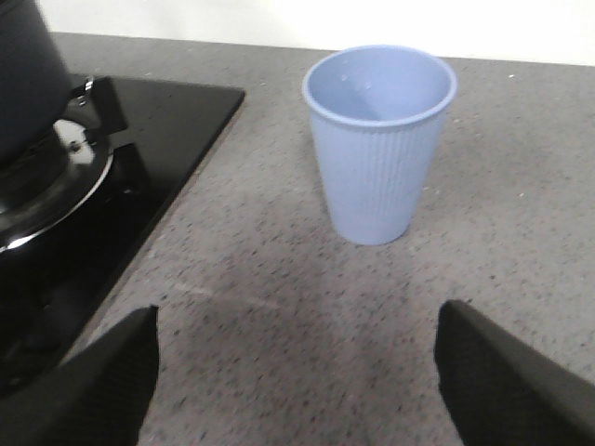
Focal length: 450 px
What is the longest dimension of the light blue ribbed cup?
11.4 cm.
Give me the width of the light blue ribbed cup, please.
7.0 cm.
